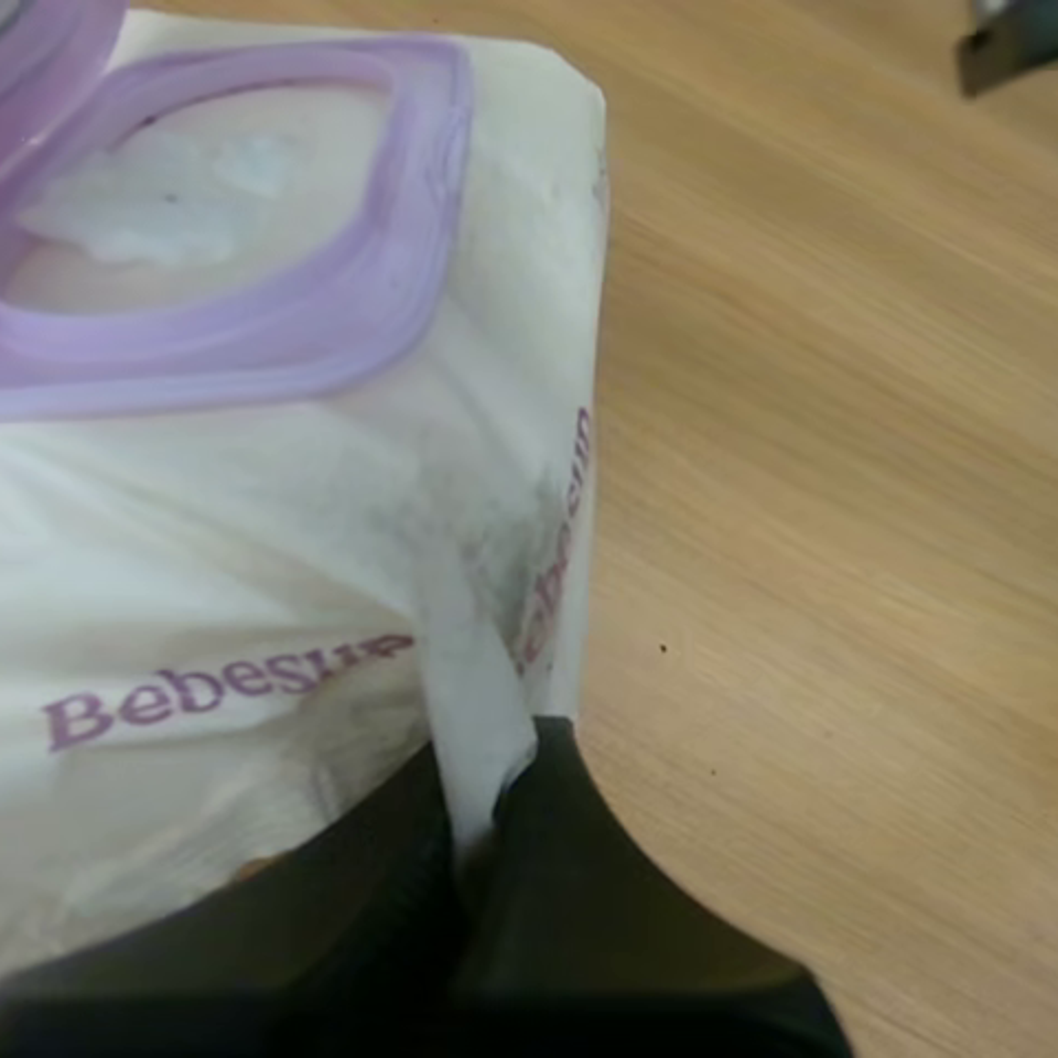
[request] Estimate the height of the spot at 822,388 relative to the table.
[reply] 0 cm
